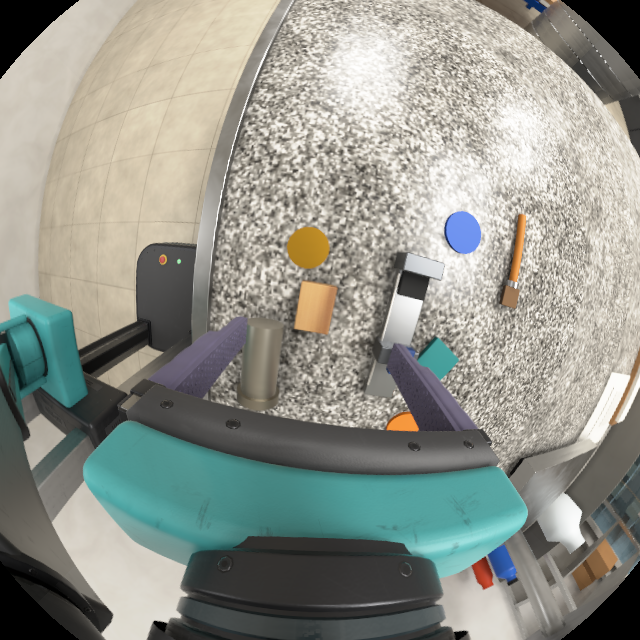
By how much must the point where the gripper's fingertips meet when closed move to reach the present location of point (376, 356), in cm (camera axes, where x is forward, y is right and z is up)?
(13.3, 8.2, -3.2)

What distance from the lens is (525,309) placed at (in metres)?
0.349

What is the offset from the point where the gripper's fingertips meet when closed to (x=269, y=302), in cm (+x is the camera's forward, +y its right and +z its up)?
(14.7, -7.5, 4.6)

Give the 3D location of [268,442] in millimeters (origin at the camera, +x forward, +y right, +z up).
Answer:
(62, -15, -35)

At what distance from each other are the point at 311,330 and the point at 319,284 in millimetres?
67

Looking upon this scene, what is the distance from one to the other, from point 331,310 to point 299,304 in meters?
0.045

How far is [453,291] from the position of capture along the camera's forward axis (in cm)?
34.5

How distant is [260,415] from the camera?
0.239ft

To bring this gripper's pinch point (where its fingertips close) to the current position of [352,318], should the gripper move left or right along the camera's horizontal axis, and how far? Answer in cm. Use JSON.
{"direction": "right", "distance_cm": 4.9}

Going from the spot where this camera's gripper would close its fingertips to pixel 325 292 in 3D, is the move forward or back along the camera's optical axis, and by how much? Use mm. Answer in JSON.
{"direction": "forward", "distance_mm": 122}

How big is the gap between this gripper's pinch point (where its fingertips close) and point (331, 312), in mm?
134

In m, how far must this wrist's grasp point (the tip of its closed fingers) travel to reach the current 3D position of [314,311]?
0.134

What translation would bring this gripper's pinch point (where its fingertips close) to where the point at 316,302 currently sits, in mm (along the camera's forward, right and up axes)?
(126, -4, 45)

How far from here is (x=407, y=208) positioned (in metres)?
0.312

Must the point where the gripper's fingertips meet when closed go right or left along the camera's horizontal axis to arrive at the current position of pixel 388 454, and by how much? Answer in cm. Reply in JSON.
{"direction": "right", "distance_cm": 2.1}

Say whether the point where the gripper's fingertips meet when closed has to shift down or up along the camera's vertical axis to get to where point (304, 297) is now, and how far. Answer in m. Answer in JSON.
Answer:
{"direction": "up", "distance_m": 0.051}

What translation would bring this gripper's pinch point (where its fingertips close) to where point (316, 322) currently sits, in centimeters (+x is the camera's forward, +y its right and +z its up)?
(13.4, -0.4, 1.7)

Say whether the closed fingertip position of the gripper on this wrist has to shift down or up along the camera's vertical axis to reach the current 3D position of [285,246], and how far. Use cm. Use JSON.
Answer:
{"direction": "up", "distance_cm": 12.5}

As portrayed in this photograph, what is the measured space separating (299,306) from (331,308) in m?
0.045

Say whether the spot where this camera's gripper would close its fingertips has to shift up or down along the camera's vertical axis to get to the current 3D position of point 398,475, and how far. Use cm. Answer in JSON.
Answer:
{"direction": "down", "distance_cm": 2.4}
